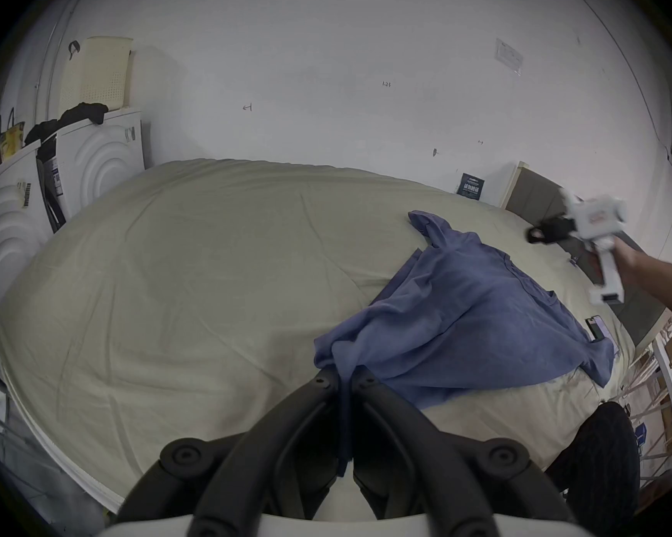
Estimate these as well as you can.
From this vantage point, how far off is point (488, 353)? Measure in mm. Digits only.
234
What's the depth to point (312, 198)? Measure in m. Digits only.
0.574
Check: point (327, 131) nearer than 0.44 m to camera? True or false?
false
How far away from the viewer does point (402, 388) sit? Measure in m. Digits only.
0.193
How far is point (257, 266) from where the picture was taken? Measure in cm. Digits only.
32.6
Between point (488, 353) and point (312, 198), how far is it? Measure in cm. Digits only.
53.0
